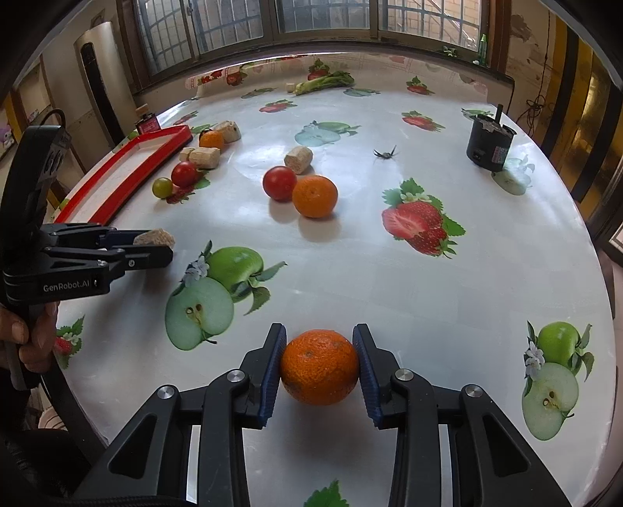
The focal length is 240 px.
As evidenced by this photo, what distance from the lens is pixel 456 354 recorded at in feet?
0.41

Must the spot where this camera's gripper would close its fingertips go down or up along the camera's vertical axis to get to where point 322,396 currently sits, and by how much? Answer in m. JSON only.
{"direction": "down", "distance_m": 0.017}

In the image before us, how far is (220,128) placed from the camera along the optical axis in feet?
0.92

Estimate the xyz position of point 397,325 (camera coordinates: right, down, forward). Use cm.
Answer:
(5.0, 3.5, 14.1)

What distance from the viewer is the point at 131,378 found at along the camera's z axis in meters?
0.12

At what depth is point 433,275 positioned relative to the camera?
0.519ft

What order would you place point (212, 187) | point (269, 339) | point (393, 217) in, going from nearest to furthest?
point (269, 339) < point (393, 217) < point (212, 187)

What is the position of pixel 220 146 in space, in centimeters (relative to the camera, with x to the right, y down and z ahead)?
(-13.2, -16.7, 27.8)

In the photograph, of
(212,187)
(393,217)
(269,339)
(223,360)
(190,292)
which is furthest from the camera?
(212,187)

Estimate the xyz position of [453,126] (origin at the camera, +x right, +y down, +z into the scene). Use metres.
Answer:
(0.237, -0.247, 0.315)

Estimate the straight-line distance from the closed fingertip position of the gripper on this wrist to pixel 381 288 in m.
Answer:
0.06

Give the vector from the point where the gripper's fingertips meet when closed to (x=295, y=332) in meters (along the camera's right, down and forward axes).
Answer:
(-0.015, 0.003, 0.014)

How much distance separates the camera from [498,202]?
0.657ft

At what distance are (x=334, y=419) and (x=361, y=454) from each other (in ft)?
0.09

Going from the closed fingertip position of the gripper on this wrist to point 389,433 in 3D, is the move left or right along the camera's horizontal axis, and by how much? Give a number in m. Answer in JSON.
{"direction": "right", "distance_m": 0.038}

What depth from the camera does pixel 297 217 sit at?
0.20m

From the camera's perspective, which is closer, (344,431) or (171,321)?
(344,431)

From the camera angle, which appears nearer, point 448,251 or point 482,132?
point 448,251

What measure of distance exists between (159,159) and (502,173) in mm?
497

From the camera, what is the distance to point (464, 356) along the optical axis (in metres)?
0.12

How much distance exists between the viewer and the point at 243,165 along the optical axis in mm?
258

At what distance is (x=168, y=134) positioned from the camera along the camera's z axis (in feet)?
1.12

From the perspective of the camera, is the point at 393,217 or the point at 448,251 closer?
the point at 448,251

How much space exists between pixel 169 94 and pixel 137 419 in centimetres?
220.9

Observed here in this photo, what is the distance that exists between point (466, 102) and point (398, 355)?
63.9cm

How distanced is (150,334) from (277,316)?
0.339 feet

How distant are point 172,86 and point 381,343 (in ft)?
7.14
